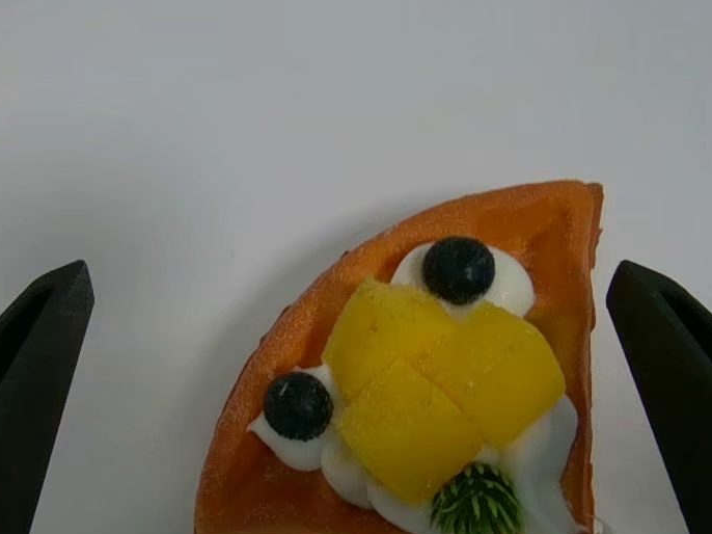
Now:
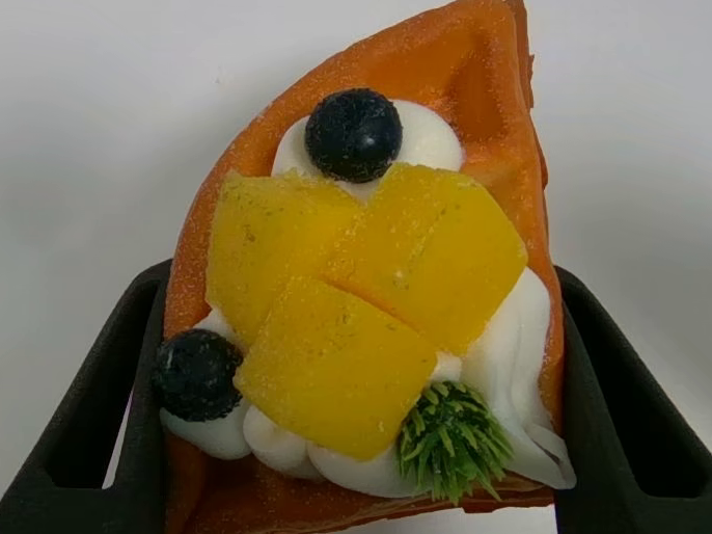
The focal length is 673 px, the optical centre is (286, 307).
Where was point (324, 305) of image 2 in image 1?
moved
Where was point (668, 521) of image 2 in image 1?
on the gripper
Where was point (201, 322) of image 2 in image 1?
on the gripper
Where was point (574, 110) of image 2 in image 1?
hidden
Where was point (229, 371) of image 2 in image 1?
on the gripper
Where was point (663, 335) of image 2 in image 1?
out of view
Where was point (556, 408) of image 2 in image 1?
on the gripper
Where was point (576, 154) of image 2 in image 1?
hidden
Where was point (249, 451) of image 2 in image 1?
on the gripper
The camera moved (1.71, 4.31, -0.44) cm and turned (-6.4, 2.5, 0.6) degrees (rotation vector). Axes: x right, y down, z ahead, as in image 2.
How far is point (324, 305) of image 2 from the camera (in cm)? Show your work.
Same point in image 1: it moved, so can't triangulate
Depth by eye ≈ 8.9 cm
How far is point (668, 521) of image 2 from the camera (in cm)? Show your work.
Same point in image 1: it moves with the camera, so can't triangulate
Depth by eye ≈ 8.2 cm
